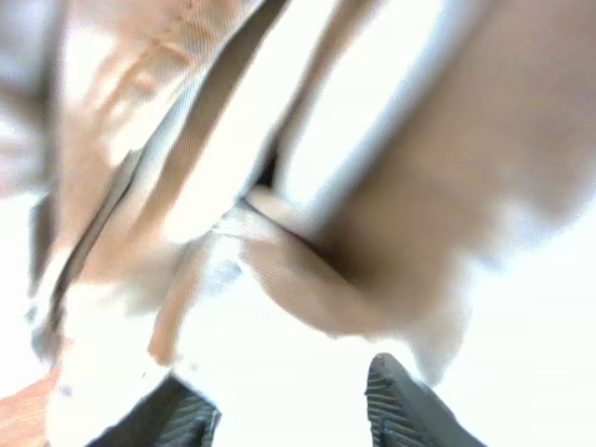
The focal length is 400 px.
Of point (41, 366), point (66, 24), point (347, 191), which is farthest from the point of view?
point (41, 366)

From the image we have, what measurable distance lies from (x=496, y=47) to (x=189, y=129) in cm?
9.2

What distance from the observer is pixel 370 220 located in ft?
0.451

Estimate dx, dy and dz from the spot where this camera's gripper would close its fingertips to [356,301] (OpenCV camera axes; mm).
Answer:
(22, -7, 45)

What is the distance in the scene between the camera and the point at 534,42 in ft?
0.388

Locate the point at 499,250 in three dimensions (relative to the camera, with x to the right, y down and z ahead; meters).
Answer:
(0.074, 0.010, 0.147)

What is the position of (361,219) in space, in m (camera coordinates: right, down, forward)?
(0.022, -0.001, 0.137)

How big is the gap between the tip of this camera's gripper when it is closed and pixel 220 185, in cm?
5.5

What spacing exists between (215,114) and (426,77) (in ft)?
0.204

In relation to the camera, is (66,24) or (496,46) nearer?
(66,24)

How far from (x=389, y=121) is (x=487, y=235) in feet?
0.187

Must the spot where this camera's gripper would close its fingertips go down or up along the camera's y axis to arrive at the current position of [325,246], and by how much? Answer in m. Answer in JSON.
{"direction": "up", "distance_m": 0.026}

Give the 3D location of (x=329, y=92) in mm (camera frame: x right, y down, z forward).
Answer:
(9, -36, 110)

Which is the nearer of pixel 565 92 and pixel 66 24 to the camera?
pixel 66 24

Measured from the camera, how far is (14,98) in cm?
9.6

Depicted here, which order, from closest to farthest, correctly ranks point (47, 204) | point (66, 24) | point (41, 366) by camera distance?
point (66, 24)
point (47, 204)
point (41, 366)

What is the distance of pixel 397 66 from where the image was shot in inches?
4.39

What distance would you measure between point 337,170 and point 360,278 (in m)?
0.039

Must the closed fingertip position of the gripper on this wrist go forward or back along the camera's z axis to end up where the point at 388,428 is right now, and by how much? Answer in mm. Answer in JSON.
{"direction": "back", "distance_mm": 20}

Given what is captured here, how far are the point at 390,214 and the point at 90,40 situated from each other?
3.93 inches

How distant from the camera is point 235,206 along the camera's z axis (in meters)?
0.128

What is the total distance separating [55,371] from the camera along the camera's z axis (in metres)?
0.168

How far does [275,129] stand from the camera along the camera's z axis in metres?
0.115

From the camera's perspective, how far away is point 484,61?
0.394ft

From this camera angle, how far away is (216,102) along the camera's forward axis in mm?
105

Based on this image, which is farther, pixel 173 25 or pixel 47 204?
pixel 47 204

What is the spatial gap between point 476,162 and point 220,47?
3.54 inches
